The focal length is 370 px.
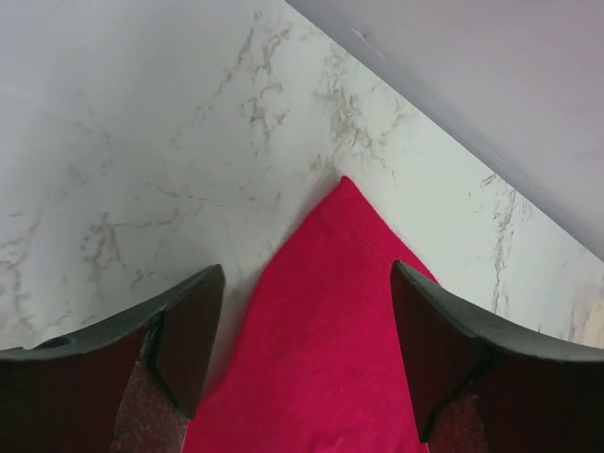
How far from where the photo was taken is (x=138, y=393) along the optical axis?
0.254ft

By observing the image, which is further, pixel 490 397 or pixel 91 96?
pixel 91 96

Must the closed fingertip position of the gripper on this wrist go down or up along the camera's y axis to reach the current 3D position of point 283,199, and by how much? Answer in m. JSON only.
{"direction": "up", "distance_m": 0.031}

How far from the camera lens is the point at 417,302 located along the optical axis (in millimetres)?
112

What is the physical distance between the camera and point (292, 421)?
6.96 inches

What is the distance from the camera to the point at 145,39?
0.128 m

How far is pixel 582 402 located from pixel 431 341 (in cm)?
5.1

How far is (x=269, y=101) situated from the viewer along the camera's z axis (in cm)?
15.6

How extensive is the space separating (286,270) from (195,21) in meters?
0.107

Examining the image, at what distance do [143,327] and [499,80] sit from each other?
177mm

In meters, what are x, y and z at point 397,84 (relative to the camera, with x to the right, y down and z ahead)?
(0.047, -0.075, 0.193)

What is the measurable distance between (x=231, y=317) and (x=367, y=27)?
5.58 inches

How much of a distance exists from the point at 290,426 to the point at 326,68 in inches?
6.66

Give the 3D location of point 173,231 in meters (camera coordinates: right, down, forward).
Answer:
(-0.051, 0.001, 0.141)

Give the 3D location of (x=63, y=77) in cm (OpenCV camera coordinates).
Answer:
(-7.8, -4.8, 11.6)

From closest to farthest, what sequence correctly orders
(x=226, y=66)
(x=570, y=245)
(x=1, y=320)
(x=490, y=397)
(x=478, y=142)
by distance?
(x=490, y=397)
(x=1, y=320)
(x=226, y=66)
(x=478, y=142)
(x=570, y=245)

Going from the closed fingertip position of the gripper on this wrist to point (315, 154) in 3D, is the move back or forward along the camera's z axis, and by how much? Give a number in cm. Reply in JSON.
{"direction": "forward", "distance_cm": 2.2}

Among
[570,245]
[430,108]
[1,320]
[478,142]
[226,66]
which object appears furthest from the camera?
[570,245]

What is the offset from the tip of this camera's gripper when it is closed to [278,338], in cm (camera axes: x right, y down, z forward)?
(-1.1, 3.2, 2.0)

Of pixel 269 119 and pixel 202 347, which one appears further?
pixel 269 119

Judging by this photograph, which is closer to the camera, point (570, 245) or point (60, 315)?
point (60, 315)

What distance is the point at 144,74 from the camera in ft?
0.422

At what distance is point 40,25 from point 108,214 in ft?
0.199

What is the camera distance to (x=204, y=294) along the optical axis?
0.408ft

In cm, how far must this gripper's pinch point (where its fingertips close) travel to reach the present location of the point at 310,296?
3.1

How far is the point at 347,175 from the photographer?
0.183 meters

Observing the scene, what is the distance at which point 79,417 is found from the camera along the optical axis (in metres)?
0.060
